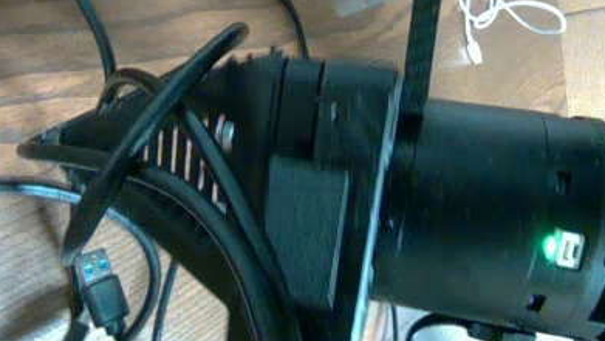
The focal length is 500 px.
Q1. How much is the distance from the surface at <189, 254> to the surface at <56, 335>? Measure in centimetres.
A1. 14.5 centimetres

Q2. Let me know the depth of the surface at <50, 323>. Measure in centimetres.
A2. 22.9 centimetres

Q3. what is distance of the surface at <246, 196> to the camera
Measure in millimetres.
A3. 100 millimetres

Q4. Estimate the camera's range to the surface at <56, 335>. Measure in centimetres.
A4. 23.1 centimetres

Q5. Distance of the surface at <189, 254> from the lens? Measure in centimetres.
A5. 12.9 centimetres

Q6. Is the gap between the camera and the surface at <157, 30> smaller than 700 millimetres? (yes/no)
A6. yes

